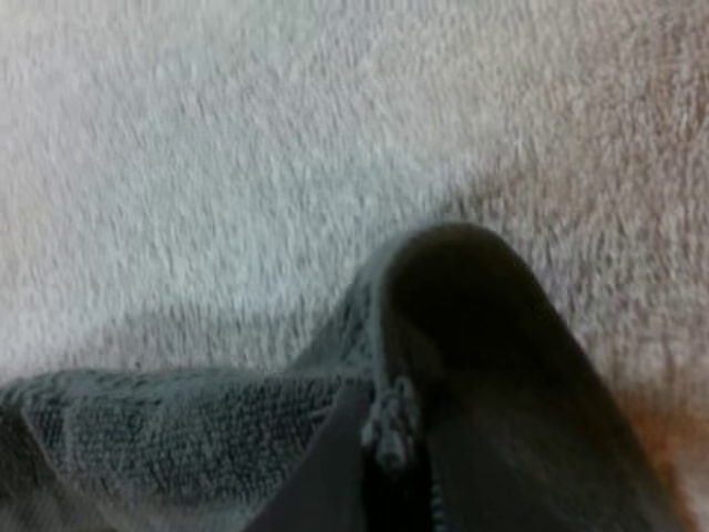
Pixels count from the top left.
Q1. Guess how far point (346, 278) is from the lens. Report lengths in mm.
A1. 221

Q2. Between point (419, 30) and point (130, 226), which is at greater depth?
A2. point (130, 226)

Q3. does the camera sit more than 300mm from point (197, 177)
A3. No.

